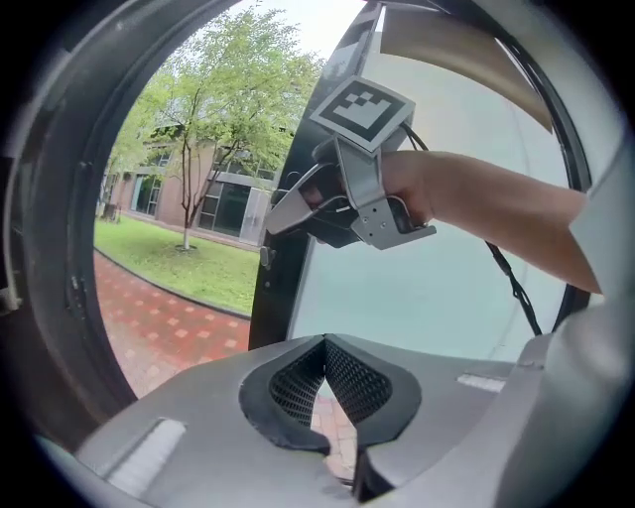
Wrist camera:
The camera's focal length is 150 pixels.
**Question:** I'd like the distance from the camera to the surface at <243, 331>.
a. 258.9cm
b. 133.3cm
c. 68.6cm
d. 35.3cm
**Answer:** b

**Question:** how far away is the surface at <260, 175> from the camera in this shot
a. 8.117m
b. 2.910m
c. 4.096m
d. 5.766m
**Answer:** d

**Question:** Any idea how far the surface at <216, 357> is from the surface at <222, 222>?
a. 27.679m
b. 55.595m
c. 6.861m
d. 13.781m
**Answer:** c

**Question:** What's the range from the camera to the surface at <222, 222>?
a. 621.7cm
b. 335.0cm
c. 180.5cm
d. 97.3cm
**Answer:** a

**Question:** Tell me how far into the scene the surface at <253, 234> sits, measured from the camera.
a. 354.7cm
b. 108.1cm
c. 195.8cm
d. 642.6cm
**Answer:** d

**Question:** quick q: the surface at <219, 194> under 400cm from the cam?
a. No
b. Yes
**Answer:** a

